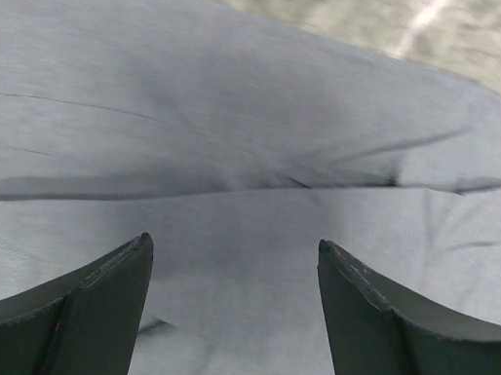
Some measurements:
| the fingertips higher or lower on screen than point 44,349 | Higher. |
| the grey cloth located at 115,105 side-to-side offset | Left by 5.5 centimetres. |
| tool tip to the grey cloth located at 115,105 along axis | 6.0 centimetres. |
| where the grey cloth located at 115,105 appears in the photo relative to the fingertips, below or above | Above. |
